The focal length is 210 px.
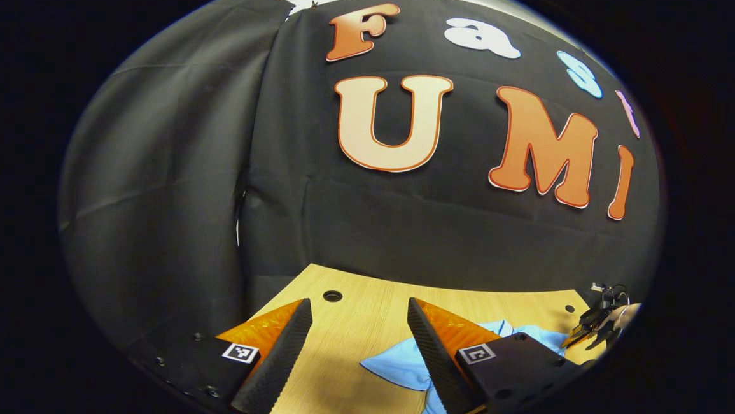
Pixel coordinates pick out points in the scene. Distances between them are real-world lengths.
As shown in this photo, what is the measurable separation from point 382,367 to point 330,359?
107mm

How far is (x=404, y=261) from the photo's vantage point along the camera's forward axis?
0.583 metres

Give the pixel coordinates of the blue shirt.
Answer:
(399, 366)

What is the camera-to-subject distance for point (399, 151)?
51.1 centimetres

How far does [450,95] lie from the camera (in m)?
0.427

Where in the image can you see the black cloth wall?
(163, 172)

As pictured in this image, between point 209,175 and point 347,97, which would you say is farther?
point 347,97

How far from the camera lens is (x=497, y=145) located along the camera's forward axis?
41.5 centimetres

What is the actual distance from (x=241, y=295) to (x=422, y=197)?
0.672 metres

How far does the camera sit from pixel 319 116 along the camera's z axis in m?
0.574

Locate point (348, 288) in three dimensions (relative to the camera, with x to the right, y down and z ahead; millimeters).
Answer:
(-55, 275, 558)

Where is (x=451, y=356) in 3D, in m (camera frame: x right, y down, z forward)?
(0.040, 0.078, 0.064)

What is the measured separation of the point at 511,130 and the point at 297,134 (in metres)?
0.622

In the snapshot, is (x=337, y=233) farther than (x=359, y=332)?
Yes

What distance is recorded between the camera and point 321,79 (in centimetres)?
54.2

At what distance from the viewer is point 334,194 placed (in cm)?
60.7

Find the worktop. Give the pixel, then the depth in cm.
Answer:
(361, 299), 51.3 cm

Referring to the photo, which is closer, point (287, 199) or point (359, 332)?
point (359, 332)

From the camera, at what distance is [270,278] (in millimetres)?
636

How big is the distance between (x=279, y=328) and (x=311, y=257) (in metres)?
0.630
